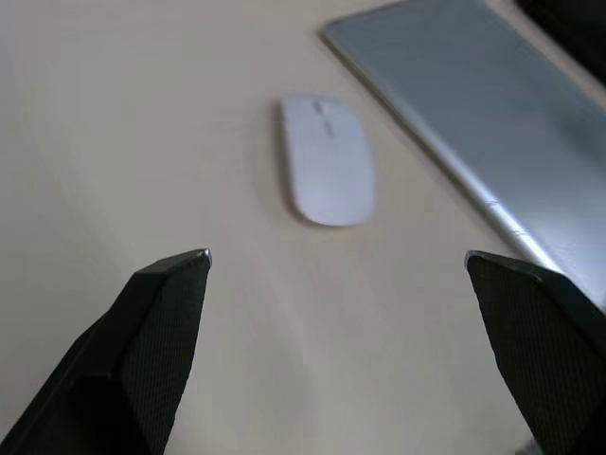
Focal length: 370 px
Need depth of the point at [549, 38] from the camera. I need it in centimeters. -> 41.1 centimeters
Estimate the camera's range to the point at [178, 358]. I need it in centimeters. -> 7.6 centimeters
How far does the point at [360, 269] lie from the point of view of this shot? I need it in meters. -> 0.224 meters
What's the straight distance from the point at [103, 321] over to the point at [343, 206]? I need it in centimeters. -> 18.9 centimeters
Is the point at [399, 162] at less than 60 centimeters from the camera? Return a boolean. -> true
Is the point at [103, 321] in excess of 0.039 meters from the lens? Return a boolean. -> true
